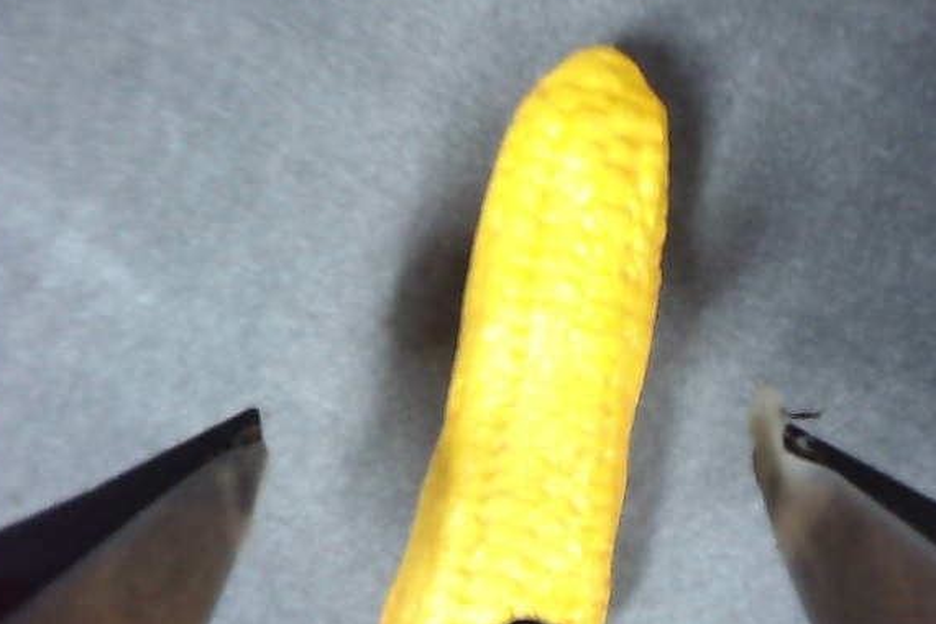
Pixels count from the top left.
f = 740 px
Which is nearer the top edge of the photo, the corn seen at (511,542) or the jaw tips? the jaw tips
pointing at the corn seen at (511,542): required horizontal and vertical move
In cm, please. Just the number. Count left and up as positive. [0.1, -1.2]
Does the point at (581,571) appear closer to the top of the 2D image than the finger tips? no
